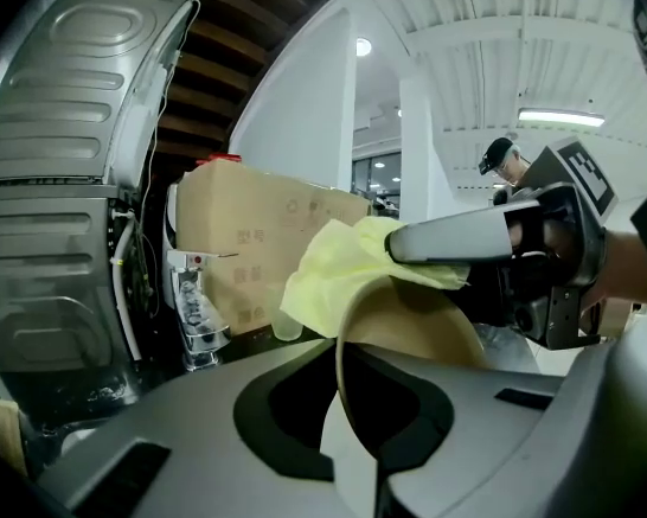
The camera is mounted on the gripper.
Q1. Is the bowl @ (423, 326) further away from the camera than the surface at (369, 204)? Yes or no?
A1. no

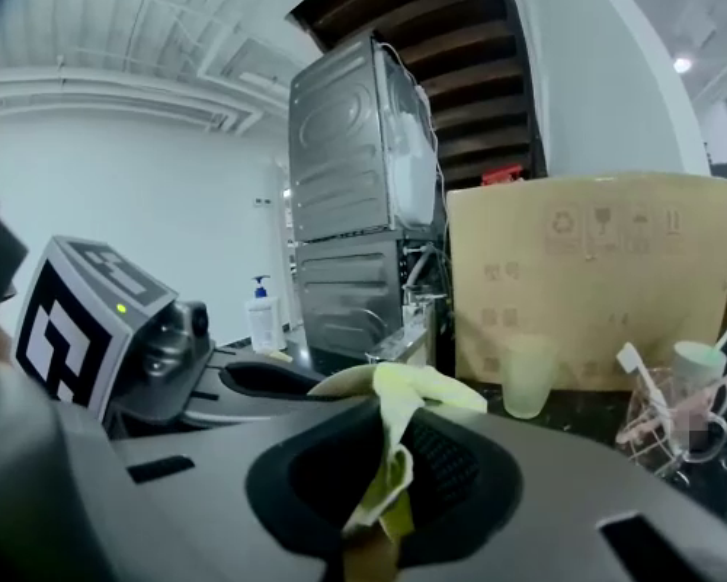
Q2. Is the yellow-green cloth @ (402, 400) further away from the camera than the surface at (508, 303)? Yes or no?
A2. no

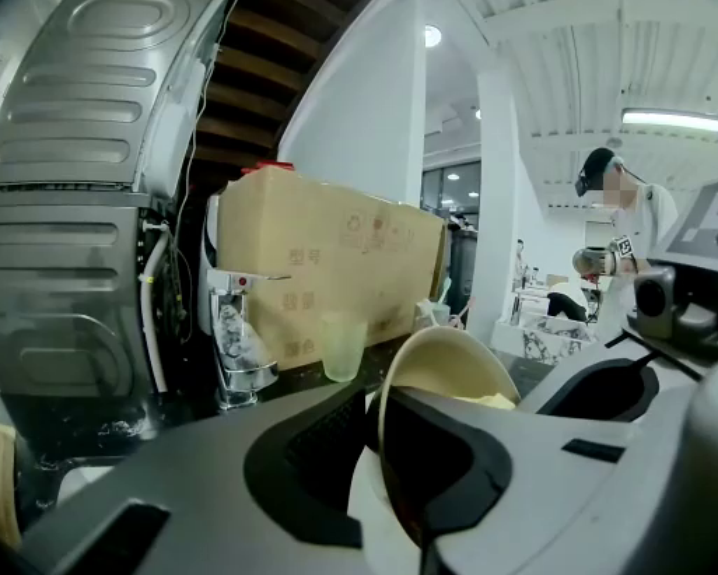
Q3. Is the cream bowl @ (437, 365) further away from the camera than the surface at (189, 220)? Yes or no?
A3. no

